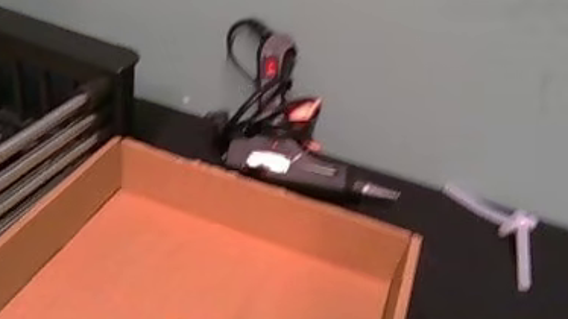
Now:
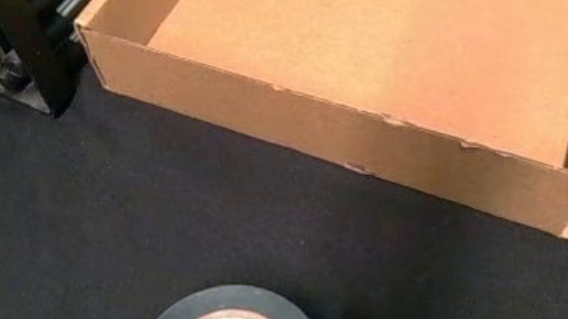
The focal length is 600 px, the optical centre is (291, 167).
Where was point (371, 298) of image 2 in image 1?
out of view
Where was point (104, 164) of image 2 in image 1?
out of view
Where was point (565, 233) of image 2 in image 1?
out of view
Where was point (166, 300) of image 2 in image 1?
out of view
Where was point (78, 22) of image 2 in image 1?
out of view
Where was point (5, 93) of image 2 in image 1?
out of view
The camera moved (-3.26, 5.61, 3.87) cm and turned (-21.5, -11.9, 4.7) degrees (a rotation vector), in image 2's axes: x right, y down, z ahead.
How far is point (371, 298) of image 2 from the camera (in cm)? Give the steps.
Same point in image 1: out of view, so can't triangulate
Depth by eye ≈ 20.6 cm
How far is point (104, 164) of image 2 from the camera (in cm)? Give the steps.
Same point in image 1: out of view, so can't triangulate
Depth by eye ≈ 24.2 cm
